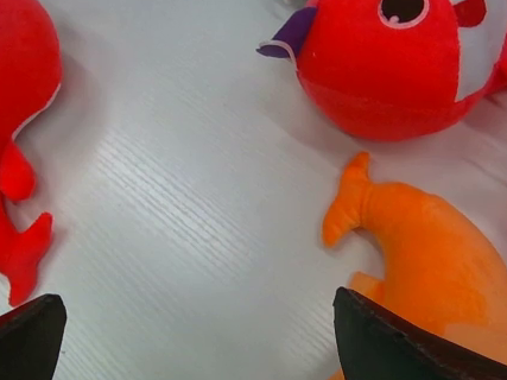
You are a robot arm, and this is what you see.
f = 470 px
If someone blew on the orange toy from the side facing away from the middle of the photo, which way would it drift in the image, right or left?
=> left
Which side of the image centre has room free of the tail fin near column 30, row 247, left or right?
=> right
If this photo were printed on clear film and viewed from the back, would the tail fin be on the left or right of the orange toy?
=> right
